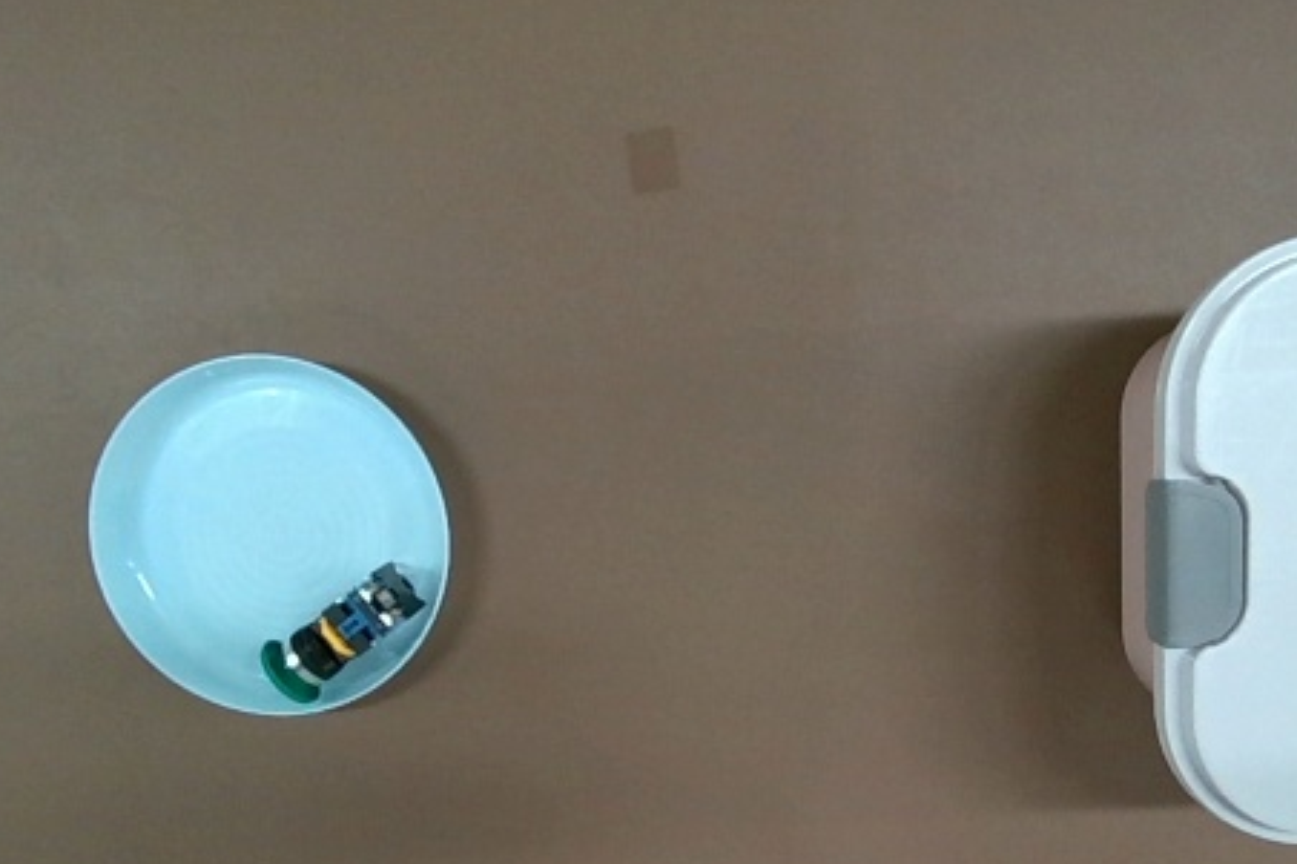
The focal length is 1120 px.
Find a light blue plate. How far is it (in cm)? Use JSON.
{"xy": [259, 480], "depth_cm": 57.5}
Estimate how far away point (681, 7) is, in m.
0.54
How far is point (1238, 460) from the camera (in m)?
0.41
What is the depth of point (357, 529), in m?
0.58
